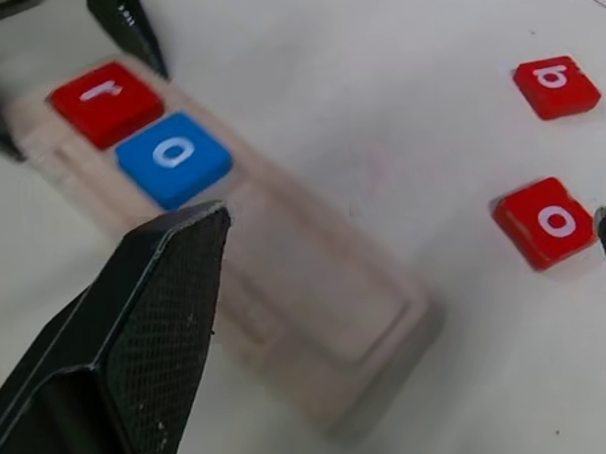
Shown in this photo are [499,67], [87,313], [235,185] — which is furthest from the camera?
[499,67]

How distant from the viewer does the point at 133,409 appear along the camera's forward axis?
66 mm

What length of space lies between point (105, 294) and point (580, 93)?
0.253m

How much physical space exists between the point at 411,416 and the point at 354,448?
0.070ft

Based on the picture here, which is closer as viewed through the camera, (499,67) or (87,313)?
(87,313)

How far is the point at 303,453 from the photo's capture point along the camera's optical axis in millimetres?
161

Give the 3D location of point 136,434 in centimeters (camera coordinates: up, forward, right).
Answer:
(-2.5, 6.7, -2.0)

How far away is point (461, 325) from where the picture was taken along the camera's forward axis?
0.613 ft

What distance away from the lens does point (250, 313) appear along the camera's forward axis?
18.3cm

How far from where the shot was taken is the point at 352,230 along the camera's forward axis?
20.5 cm

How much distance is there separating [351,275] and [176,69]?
4.90 inches

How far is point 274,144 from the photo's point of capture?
22.3cm

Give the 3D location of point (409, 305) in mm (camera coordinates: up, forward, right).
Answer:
(-29, 190, 39)

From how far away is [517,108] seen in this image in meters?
0.250

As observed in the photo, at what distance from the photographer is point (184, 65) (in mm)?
240

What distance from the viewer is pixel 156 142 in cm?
20.6

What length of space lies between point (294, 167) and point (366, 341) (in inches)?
3.07

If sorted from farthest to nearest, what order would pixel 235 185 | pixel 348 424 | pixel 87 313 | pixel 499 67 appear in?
1. pixel 499 67
2. pixel 235 185
3. pixel 348 424
4. pixel 87 313

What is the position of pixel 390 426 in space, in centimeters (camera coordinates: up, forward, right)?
(-6.3, 16.8, 2.8)

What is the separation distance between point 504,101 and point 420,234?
0.096 metres

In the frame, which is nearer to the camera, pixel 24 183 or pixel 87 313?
pixel 87 313

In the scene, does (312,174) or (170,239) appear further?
(312,174)

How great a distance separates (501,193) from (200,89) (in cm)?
14.0
